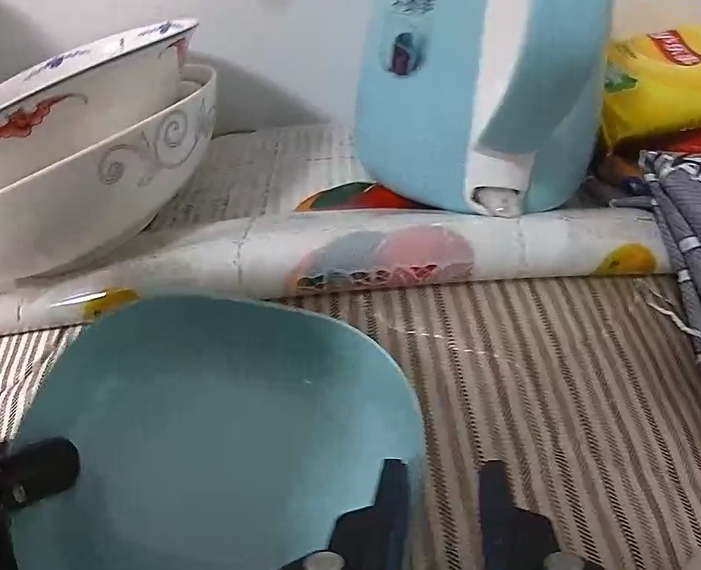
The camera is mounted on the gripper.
[INFO] point x=421, y=21 distance to camera (centimetres): 19.4
[INFO] more distant of point x=83, y=234 / point x=677, y=15: point x=677, y=15
[INFO] depth margin point x=357, y=50 over point x=411, y=235 (centimetres): 12.3
[INFO] deeper object, point x=401, y=507 vs point x=389, y=41: point x=389, y=41
